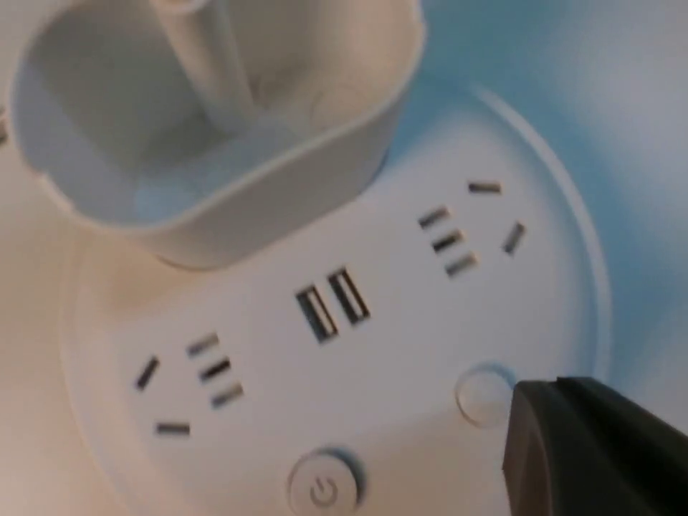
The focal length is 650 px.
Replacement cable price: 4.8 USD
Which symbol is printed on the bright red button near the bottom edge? A power symbol, but the button is white, not red.
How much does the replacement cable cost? 4.8 USD
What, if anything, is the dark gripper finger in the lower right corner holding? It doesn't appear to be holding anything.
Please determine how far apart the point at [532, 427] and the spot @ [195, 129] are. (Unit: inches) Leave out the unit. 4.0
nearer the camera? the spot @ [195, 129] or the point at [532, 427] point at [532, 427]
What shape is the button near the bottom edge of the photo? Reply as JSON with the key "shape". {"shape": "round"}
